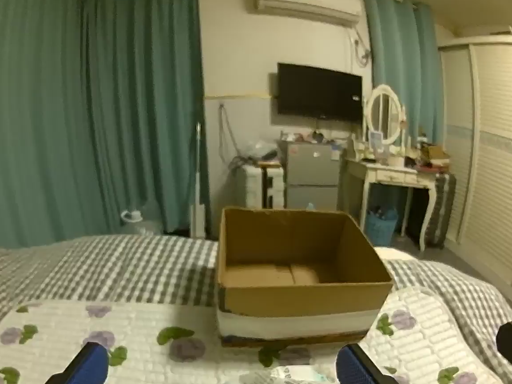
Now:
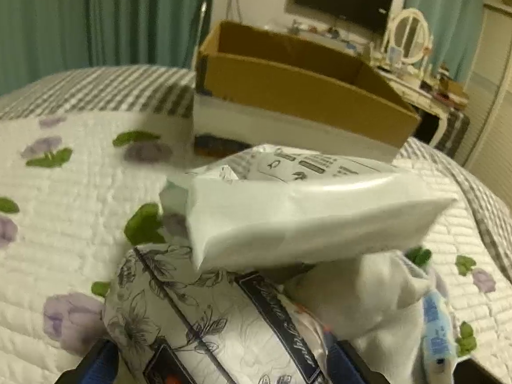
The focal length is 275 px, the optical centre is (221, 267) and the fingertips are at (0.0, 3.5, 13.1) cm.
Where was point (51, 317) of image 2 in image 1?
out of view
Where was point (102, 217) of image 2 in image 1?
out of view
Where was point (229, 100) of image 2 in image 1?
[245, 315]
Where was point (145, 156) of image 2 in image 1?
[185, 354]
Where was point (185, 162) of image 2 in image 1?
[216, 355]
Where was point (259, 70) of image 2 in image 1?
[265, 294]
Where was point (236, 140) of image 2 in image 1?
[253, 337]
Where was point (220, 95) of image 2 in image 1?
[237, 312]
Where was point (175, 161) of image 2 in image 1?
[208, 356]
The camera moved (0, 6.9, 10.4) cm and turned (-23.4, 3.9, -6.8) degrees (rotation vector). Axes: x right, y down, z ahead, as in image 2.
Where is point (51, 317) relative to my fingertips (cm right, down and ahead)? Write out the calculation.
Match in image 1: out of view, so can't triangulate
Depth by eye ~ 13.6 cm
Right of the camera ~ -10.0 cm
Down from the camera ~ 2.9 cm
From the fingertips = (right, down, depth) - fingertips = (-10.0, 2.9, 13.6) - (0.0, 3.5, 13.1) = (-10.0, -0.6, 0.5) cm
Between the fingers? no
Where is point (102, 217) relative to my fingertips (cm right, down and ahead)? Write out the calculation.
Match in image 1: out of view, so can't triangulate
Depth by eye ~ 19.5 cm
Right of the camera ~ -9.2 cm
Down from the camera ~ -3.8 cm
From the fingertips = (right, down, depth) - fingertips = (-9.2, -3.8, 19.5) - (0.0, 3.5, 13.1) = (-9.2, -7.3, 6.4) cm
Between the fingers? no
